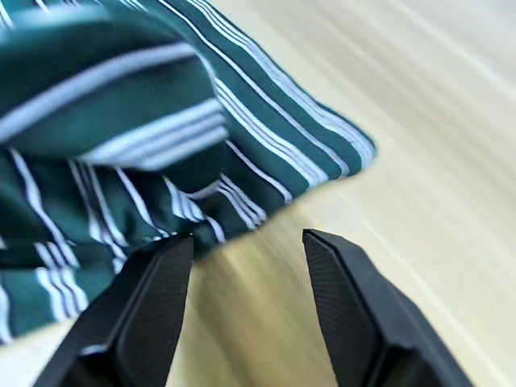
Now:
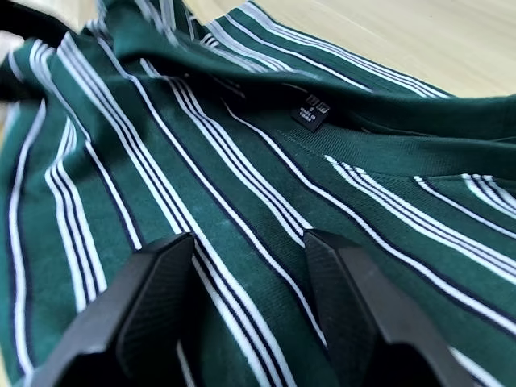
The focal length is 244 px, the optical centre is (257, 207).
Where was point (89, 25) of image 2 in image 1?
out of view
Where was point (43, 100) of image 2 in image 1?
out of view
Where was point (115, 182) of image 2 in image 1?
out of view
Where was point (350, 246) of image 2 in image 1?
on the gripper
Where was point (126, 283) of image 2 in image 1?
on the gripper
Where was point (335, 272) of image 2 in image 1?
on the gripper
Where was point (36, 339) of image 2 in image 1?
out of view
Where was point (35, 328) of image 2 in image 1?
out of view
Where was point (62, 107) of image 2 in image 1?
out of view
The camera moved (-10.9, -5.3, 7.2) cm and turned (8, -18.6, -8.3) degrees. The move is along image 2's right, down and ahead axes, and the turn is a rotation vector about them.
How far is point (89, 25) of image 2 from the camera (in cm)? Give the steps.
In image 1: out of view, so can't triangulate
Depth ~ 15.6 cm
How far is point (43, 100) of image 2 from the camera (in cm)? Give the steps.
In image 1: out of view, so can't triangulate
Depth ~ 15.0 cm
